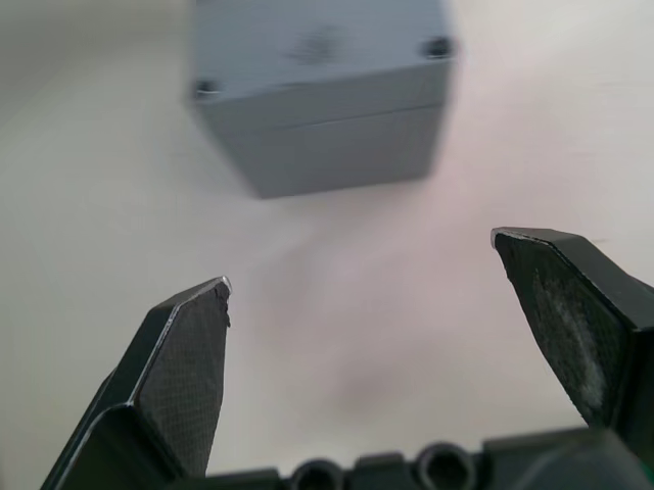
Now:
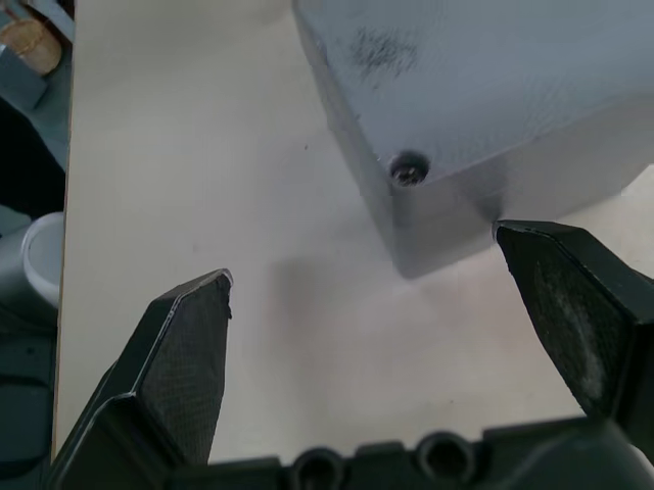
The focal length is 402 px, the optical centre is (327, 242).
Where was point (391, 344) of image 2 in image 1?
[284, 273]
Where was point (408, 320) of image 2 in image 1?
[294, 251]
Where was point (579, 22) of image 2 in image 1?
out of view
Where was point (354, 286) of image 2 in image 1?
[244, 235]
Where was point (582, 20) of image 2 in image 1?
out of view
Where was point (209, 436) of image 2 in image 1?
on the gripper
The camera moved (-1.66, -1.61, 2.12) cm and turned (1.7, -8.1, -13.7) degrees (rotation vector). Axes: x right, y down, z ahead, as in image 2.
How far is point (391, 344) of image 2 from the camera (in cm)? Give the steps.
Match in image 1: (284, 273)
Lens distortion: small
Corrected for the turn = (284, 273) rotated by (-1.7, 8.1, 13.7) degrees = (333, 280)
Parallax in y = 280 - 344 = -64 px
Pixels from centre = 280 - 242 = 38 px
Depth = (focal length × move down - pixels from centre × move ahead) / parallax = (402 × (-1.61) - 38 × 2.12) / (-64) = (-647.22 - 80.56) / (-64) = -727.78 / (-64) = 11.4 cm
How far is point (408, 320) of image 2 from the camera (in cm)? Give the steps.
Match in image 1: (294, 251)
Lens distortion: small
Corrected for the turn = (294, 251) rotated by (-1.7, 8.1, 13.7) degrees = (348, 262)
Parallax in x = 348 - 408 = -60 px
Pixels from centre = 348 - 327 = 21 px
Depth = (focal length × move right - pixels from centre × move ahead) / parallax = (402 × (-1.66) - 21 × 2.12) / (-60) = (-667.32 - 44.52) / (-60) = -711.84 / (-60) = 11.9 cm
